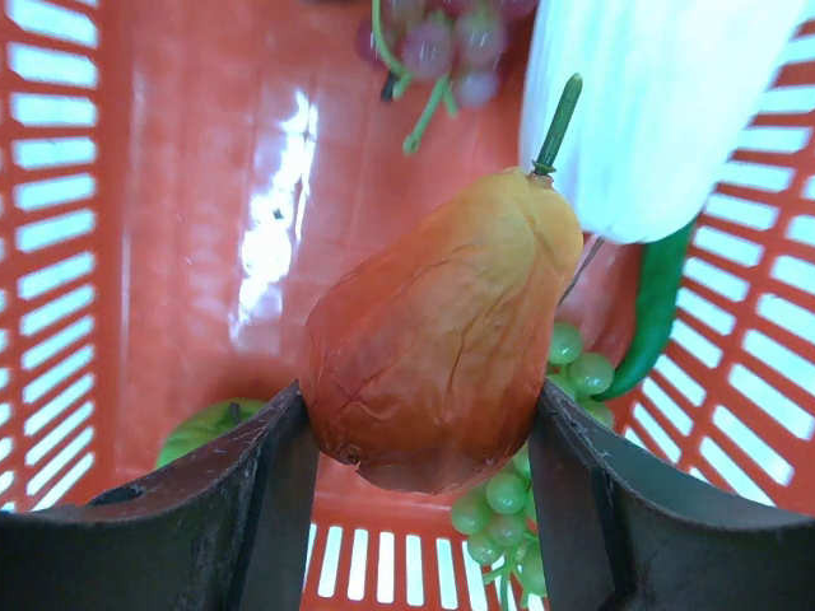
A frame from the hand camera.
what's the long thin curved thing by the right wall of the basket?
It looks like a chili pepper, probably a toy one.
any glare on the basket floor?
Yes, there's a bright white reflection on the left part of the floor.
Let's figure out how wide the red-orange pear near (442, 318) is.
Approx. 5.3 cm.
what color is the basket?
The basket is red-orange.
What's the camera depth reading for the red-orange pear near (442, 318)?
Approx. 11.4 cm.
